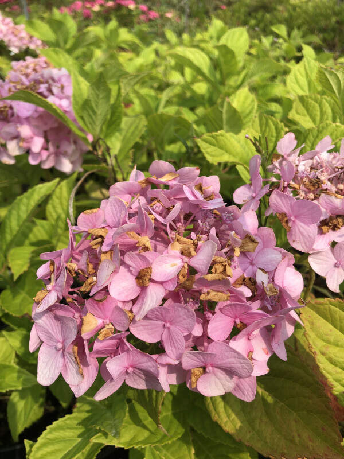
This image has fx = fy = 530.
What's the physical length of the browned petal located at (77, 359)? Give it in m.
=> 0.017 m
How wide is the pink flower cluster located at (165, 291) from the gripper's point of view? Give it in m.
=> 0.150 m
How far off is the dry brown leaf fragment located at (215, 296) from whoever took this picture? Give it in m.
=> 0.283 m
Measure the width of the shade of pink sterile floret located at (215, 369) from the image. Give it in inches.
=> 1.5 in
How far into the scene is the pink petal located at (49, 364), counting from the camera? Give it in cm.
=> 30.5 cm
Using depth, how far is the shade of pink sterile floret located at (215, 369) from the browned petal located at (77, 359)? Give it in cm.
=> 7.6 cm
